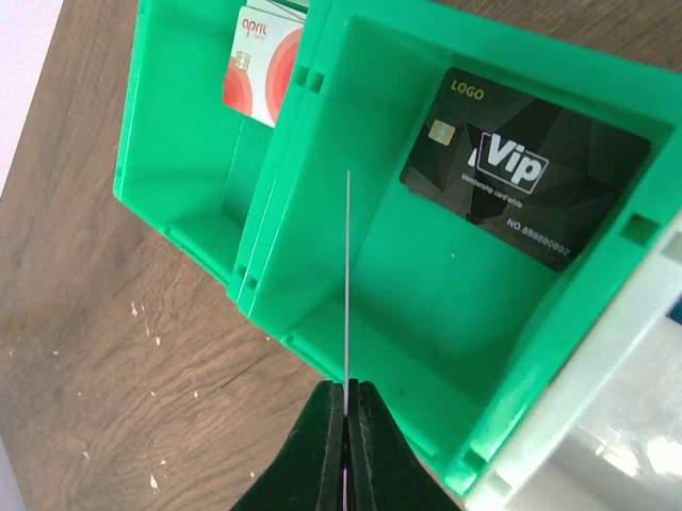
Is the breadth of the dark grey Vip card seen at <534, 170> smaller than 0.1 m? Yes
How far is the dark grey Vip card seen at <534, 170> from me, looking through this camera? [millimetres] About 170 mm
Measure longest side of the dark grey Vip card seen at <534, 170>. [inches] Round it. About 3 in
